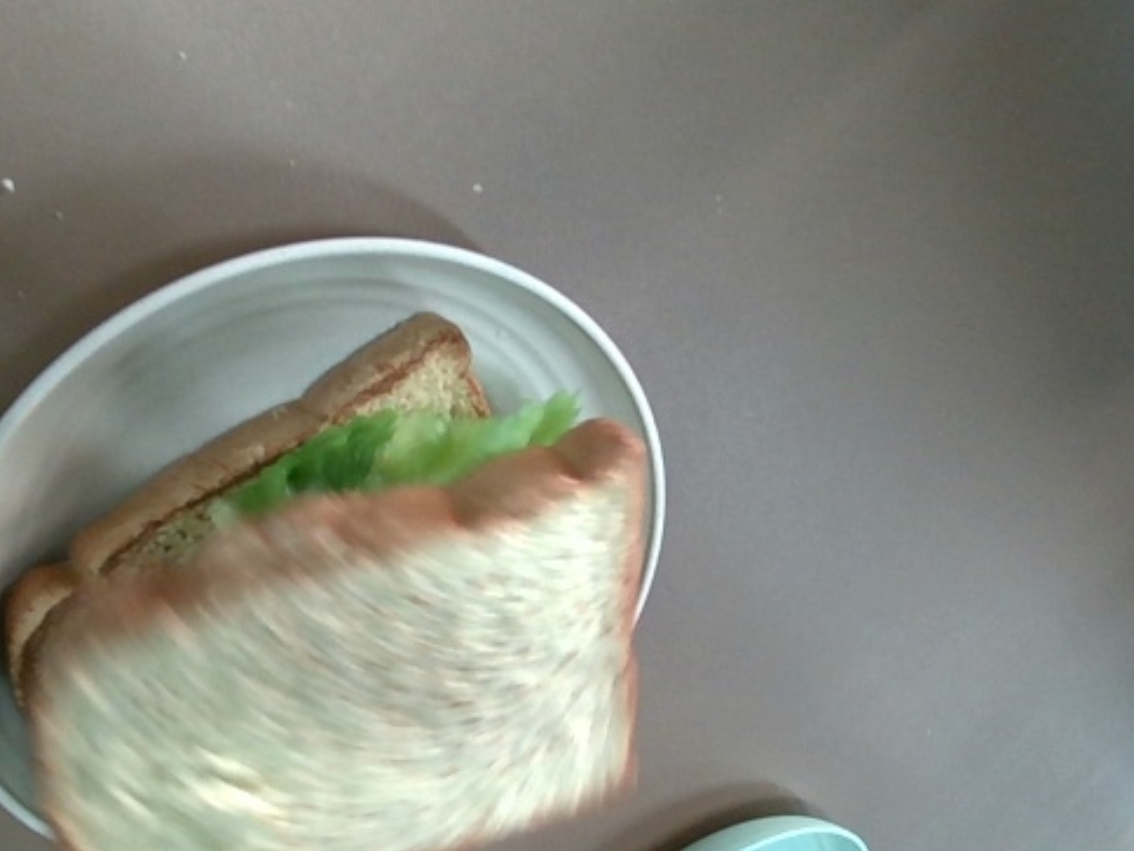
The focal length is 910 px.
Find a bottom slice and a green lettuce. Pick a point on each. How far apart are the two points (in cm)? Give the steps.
Bottom slice: pixel (376, 387), depth ≈ 22.1 cm
Green lettuce: pixel (401, 446), depth ≈ 22.4 cm
Gap across the image ≈ 1.5 cm
Depth gap = 22.4 - 22.1 = 0.3 cm
Straight-line distance = √(gap across the image² + depth gap²) = √(1.5² + 0.3²) = 1.5 cm
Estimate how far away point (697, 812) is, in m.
0.433
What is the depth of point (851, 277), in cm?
29.4
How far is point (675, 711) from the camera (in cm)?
38.1
